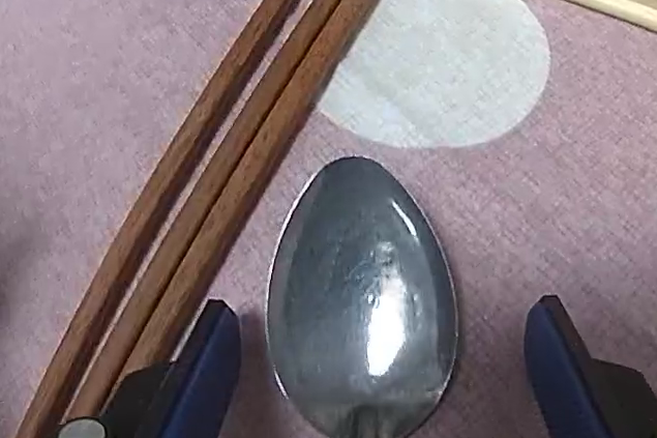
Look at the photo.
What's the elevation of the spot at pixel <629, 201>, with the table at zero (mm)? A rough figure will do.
0 millimeters
